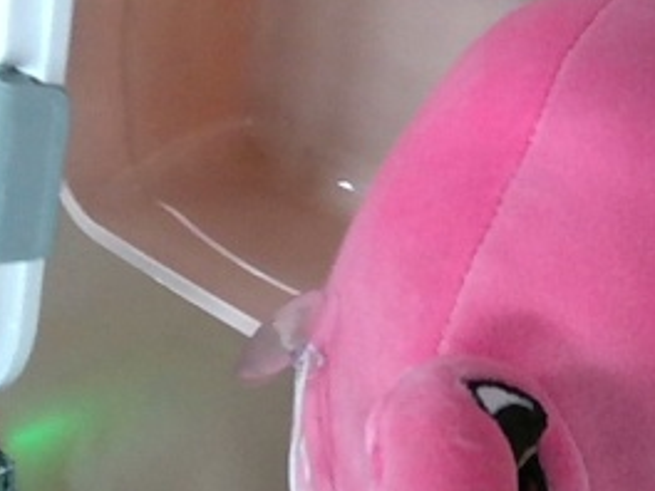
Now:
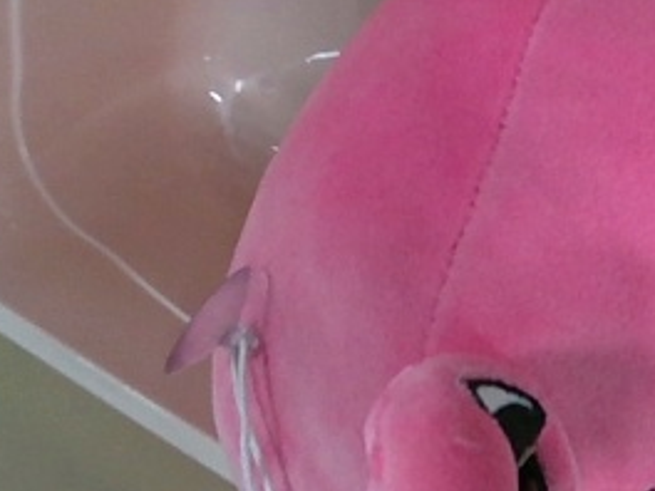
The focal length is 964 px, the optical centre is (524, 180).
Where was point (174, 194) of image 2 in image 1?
[229, 190]
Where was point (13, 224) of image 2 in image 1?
[127, 201]
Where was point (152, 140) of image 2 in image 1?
[218, 159]
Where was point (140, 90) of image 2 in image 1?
[210, 129]
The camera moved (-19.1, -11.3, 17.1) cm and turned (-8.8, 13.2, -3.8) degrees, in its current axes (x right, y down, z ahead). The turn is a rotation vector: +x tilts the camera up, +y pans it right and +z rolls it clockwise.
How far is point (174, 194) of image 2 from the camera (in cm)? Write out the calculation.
Match in image 1: (229, 190)
Lens distortion: small
Corrected for the turn = (229, 190) rotated by (8.8, -13.2, 3.8) degrees = (-38, 3)
Disparity in x = -38 - 174 = -212 px
Pixels from centre = -38 - 524 = -562 px
Depth = (focal length * move right - pixels from centre * move ahead) / disparity = (964 * (-19.1) - (-562) * 17.1) / (-212) = (-18412.4 - (-9610.2)) / (-212) = -8802.2 / (-212) = 41.5 cm
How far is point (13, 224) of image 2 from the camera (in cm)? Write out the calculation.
Match in image 1: (127, 201)
Lens distortion: small
Corrected for the turn = (127, 201) rotated by (8.8, -13.2, 3.8) degrees = (-168, 6)
Disparity in y = 6 - 224 = -218 px
Pixels from centre = 6 - 180 = -174 px
Depth = (focal length * move down - pixels from centre * move ahead) / disparity = (964 * (-11.3) - (-174) * 17.1) / (-218) = (-10893.2 - (-2975.4)) / (-218) = -7917.8 / (-218) = 36.3 cm
